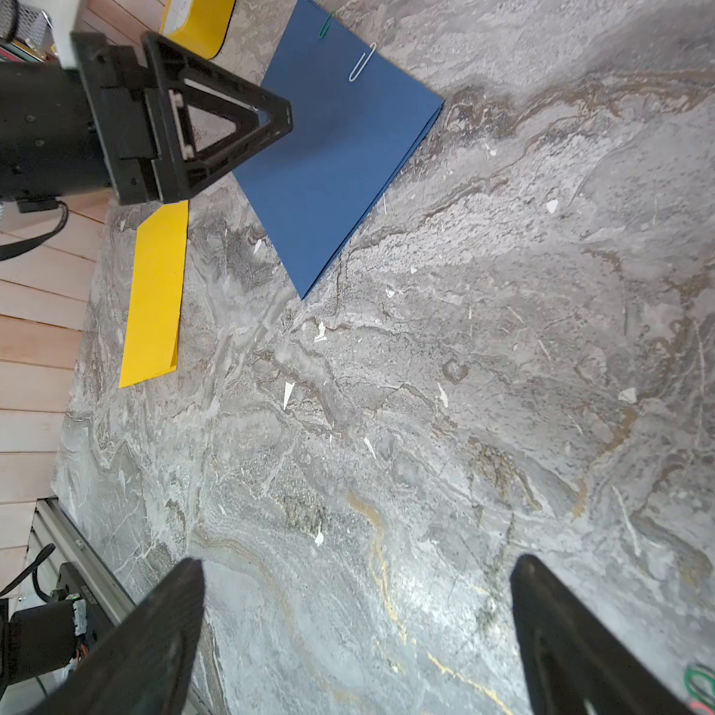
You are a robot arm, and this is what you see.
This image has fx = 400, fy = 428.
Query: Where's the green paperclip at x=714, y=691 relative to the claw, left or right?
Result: Right
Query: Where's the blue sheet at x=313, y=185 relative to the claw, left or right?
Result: Left
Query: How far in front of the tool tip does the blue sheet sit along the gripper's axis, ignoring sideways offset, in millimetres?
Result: 275 mm
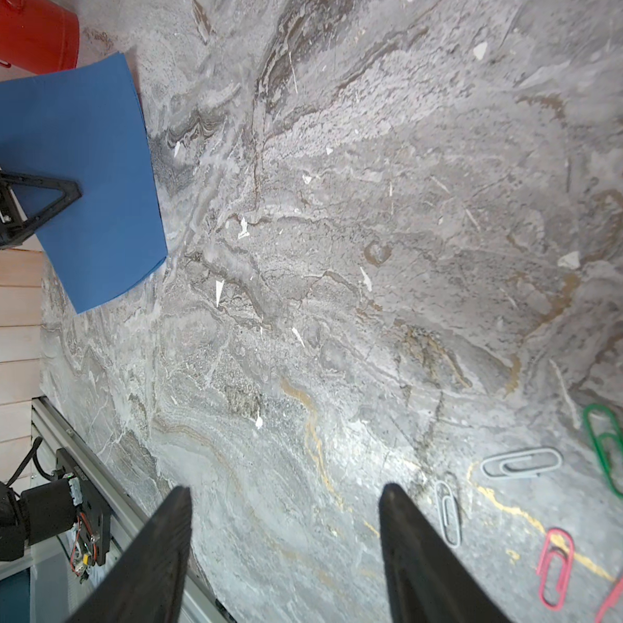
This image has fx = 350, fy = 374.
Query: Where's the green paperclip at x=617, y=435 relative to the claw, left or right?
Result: Right
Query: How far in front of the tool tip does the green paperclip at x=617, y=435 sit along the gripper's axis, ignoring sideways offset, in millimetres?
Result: 24 mm
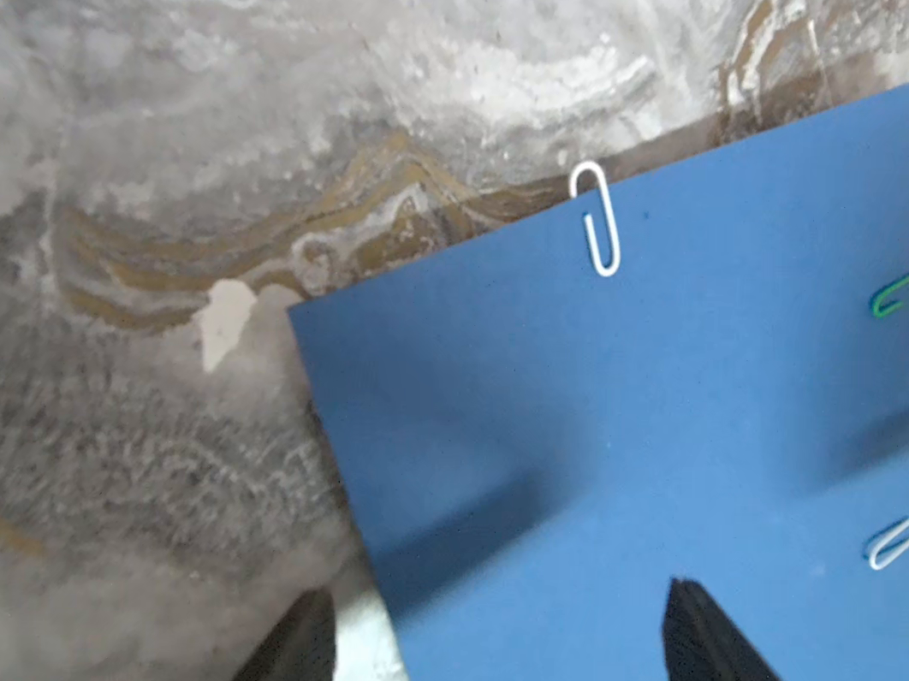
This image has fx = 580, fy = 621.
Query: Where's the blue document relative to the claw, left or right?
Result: Right
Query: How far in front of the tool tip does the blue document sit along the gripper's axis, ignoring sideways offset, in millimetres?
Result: 27 mm
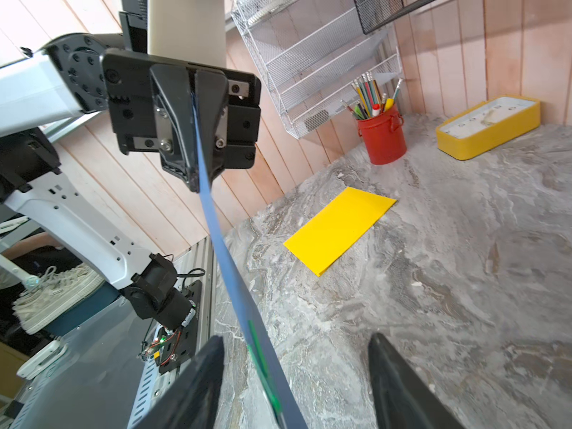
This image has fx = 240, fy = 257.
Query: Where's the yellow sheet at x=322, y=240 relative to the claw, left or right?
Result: Right
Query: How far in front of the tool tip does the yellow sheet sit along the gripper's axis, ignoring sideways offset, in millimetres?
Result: 354 mm
